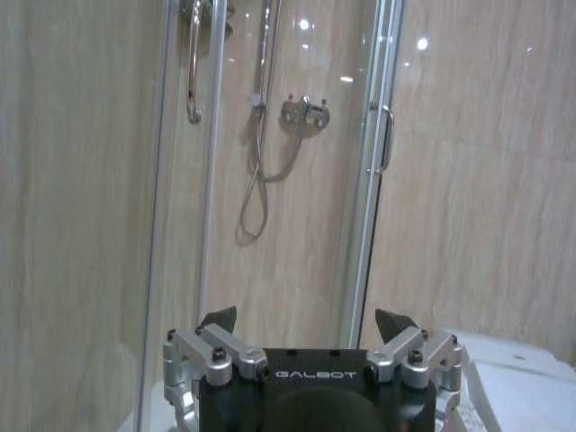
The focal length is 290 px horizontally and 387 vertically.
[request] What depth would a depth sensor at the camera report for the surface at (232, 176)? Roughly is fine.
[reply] 127 centimetres
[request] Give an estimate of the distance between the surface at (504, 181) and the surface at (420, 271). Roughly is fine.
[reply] 44 centimetres
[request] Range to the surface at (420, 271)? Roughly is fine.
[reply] 126 centimetres
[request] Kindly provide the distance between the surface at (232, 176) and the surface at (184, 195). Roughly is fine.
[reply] 22 centimetres
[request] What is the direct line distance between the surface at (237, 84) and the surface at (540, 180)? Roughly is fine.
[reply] 131 centimetres
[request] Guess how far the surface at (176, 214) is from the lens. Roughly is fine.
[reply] 128 centimetres
